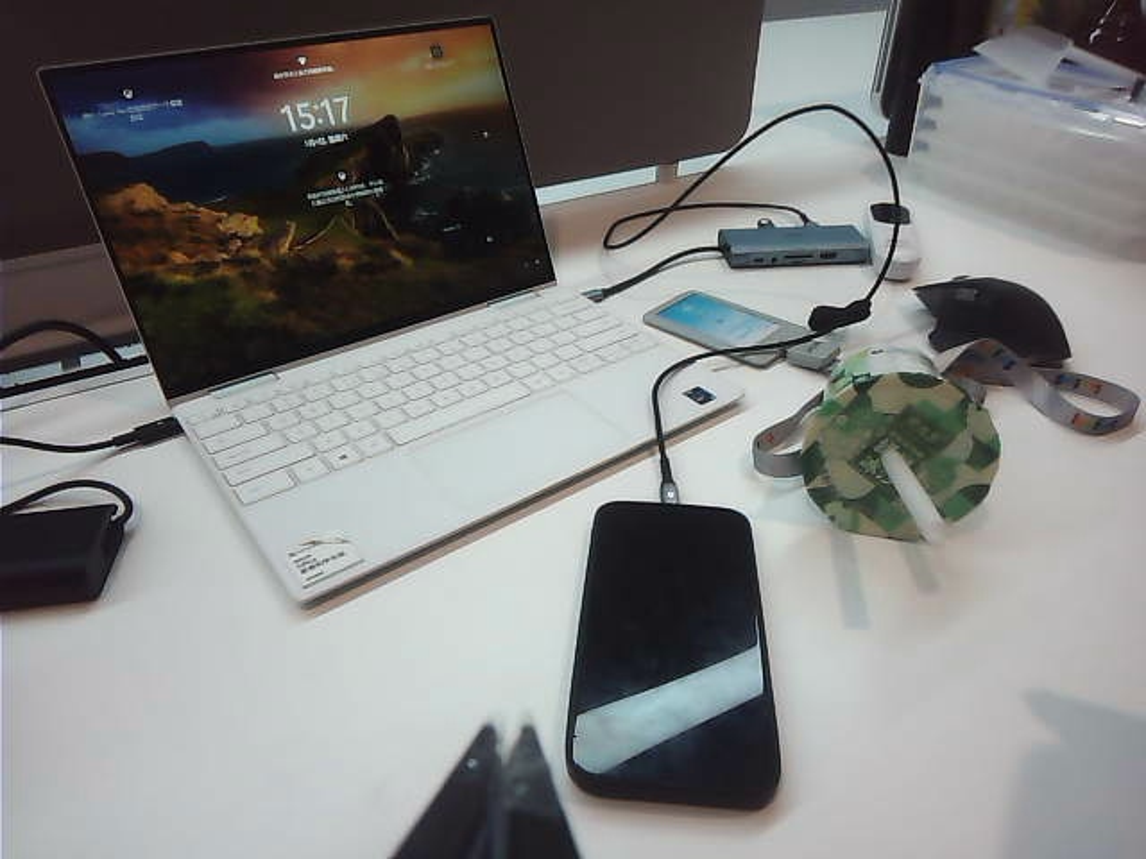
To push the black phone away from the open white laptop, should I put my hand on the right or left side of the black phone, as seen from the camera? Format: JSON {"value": "left"}
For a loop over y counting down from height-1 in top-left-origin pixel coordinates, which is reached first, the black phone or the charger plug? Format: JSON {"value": "the black phone"}
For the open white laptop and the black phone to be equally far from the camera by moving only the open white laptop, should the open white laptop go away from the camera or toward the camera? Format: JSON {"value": "toward the camera"}
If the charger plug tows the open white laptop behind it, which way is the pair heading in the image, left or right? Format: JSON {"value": "right"}
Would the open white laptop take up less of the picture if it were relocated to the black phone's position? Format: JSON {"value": "no"}
